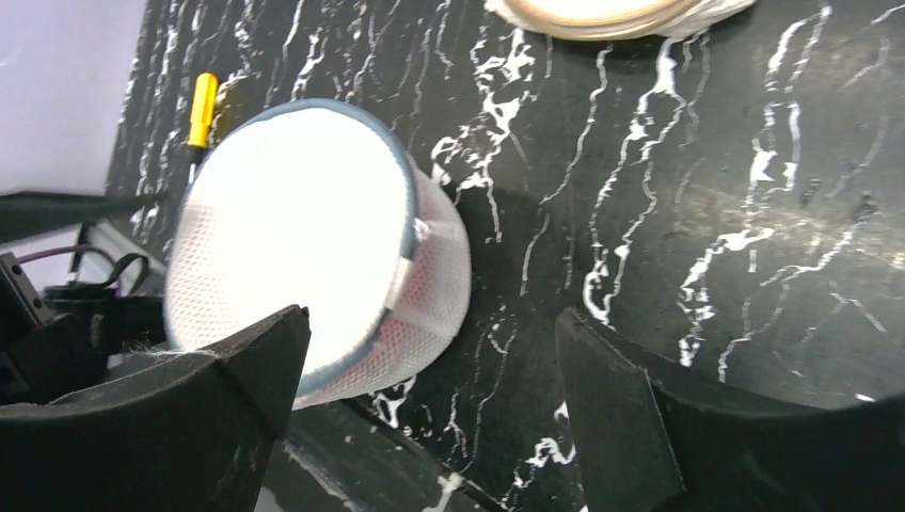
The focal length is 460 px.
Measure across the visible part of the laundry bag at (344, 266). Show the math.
Actual span: about 17.8 cm
Opposite edges: (190, 190), (460, 324)
Apparent span = sqrt((460 - 190)^2 + (324 - 190)^2) = 301 px
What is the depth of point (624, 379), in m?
0.09
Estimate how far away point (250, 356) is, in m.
0.10
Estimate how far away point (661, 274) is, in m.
0.25
